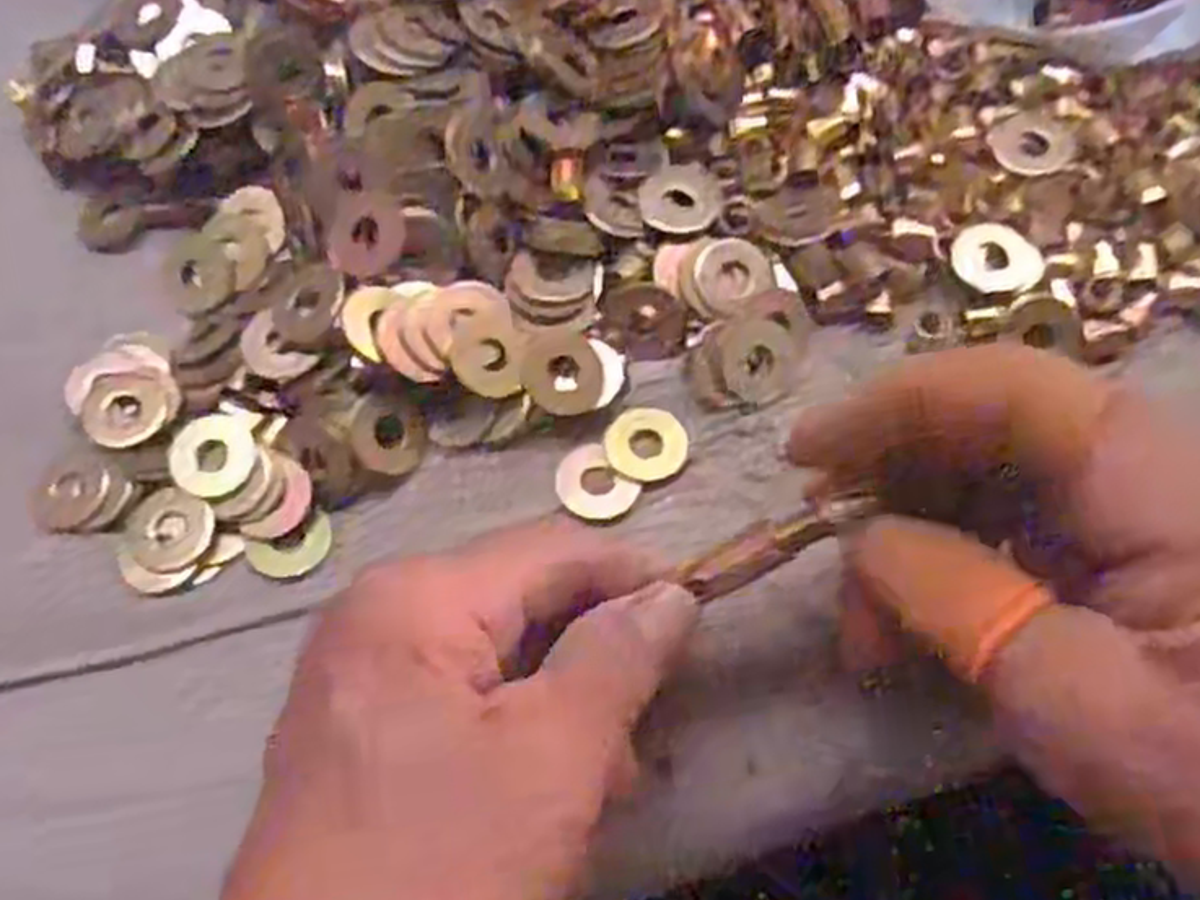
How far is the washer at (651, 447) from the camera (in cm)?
28.3
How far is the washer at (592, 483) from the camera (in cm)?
27.8
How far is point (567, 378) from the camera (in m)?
0.279
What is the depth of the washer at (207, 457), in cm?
27.7
